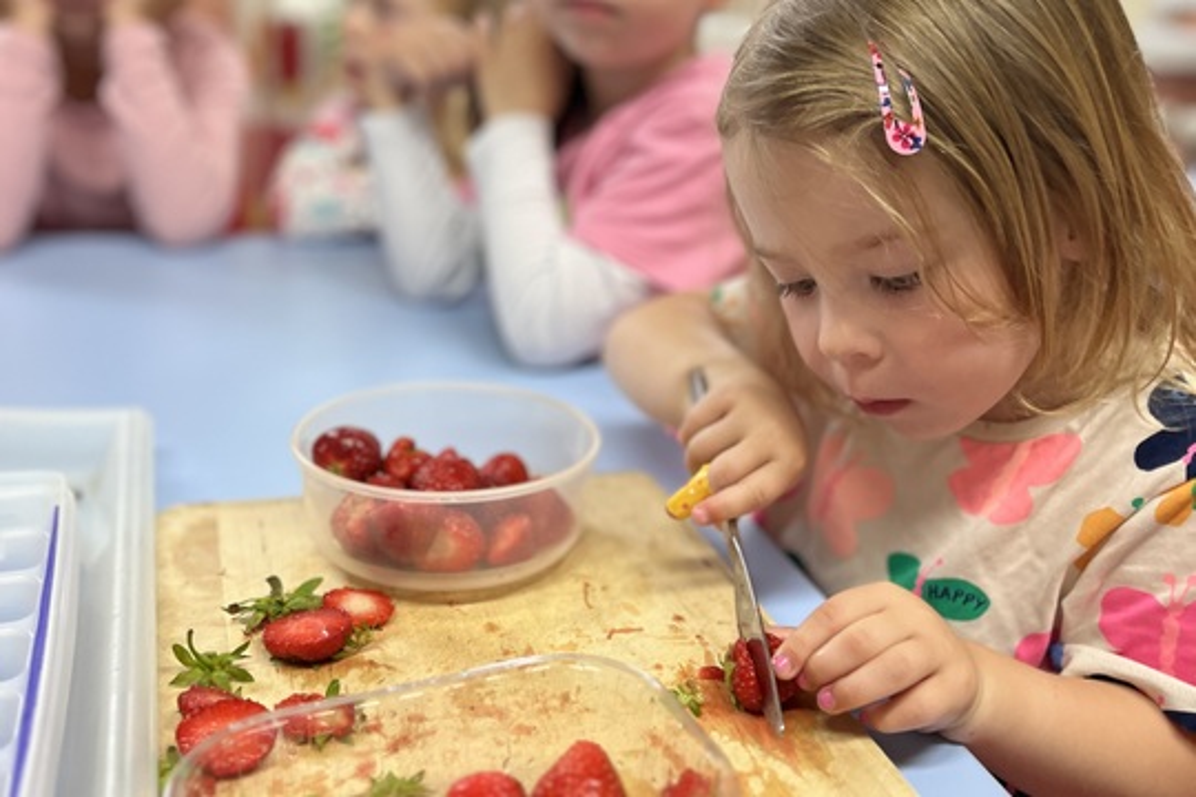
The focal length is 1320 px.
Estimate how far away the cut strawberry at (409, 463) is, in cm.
84.4
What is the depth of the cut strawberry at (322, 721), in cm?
61.1
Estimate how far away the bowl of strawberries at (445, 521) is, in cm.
80.0
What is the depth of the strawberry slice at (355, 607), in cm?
75.2
